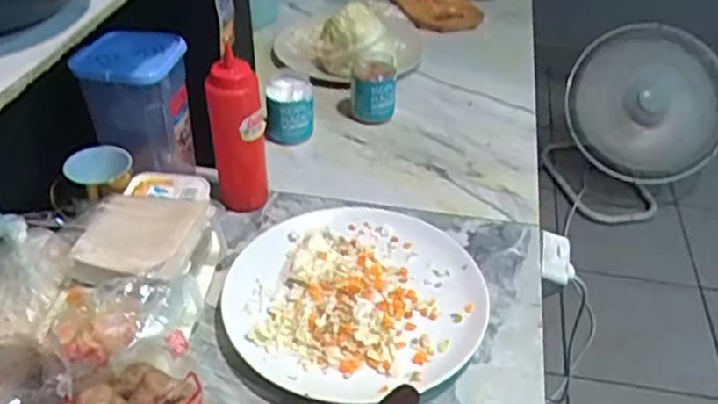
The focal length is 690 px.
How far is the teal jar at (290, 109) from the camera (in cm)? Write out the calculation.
Endpoints: (290, 72), (290, 145)
True span ≈ 10.1 cm
Span in the image = 145 − 72 = 73 px
Distance from the camera = focal length × true span / span in the image = 690 × 10.1 / 73 = 95.5 cm
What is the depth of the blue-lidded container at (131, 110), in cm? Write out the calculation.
Endpoints: (136, 30), (136, 173)
True span ≈ 16.3 cm
Span in the image = 173 − 30 = 143 px
Distance from the camera = focal length × true span / span in the image = 690 × 16.3 / 143 = 78.7 cm
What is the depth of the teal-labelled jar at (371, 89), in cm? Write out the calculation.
Endpoints: (375, 61), (375, 124)
True span ≈ 9.4 cm
Span in the image = 124 − 61 = 63 px
Distance from the camera = focal length × true span / span in the image = 690 × 9.4 / 63 = 103.0 cm
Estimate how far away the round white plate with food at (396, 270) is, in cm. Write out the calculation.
Endpoints: (219, 302), (490, 302)
True span ≈ 28.4 cm
Span in the image = 490 − 219 = 271 px
Distance from the camera = focal length × true span / span in the image = 690 × 28.4 / 271 = 72.3 cm
